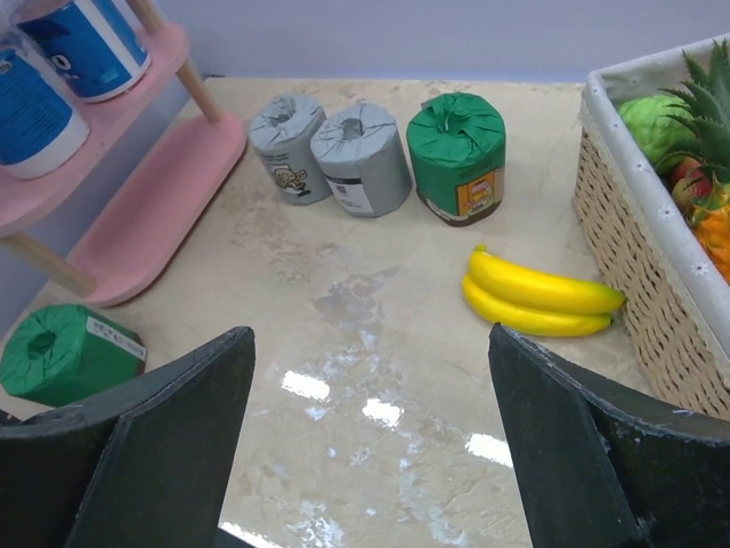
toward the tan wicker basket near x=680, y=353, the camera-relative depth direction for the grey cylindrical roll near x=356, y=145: closer
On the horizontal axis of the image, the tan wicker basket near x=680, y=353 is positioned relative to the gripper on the right.
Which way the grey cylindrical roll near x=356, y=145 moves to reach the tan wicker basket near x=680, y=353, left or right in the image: right.
